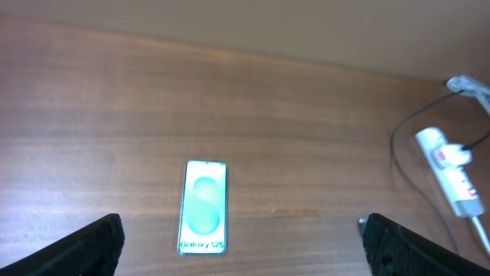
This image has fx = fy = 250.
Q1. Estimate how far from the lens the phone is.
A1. 15.2 inches.

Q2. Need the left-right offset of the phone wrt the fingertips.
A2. Left: 2.6 inches.

